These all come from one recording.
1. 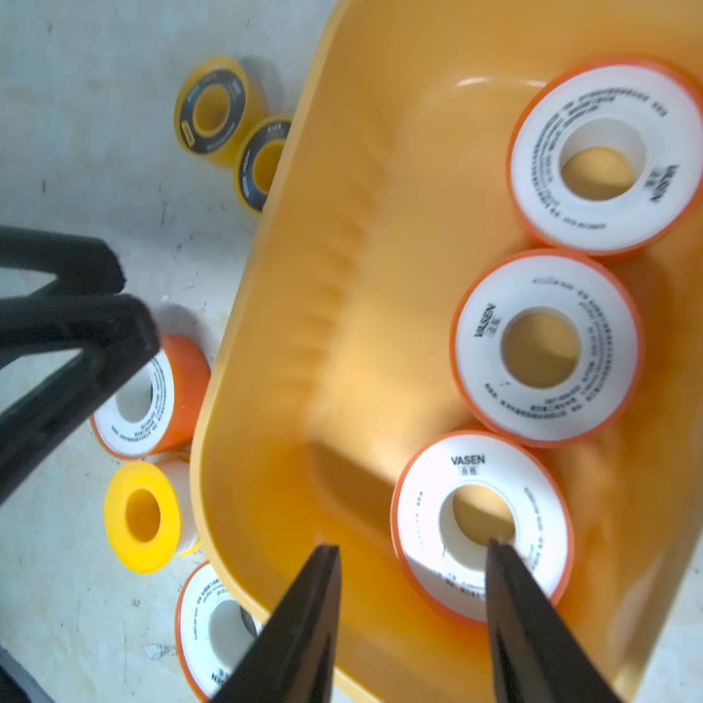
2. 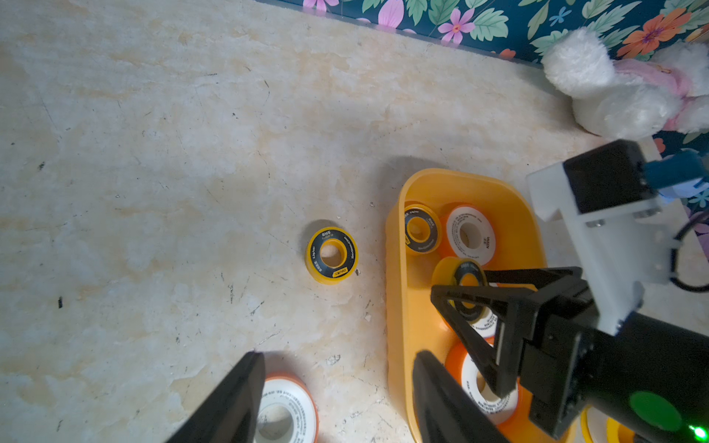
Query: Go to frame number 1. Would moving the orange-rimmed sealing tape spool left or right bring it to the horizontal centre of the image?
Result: right
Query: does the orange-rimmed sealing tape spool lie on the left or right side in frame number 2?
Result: right
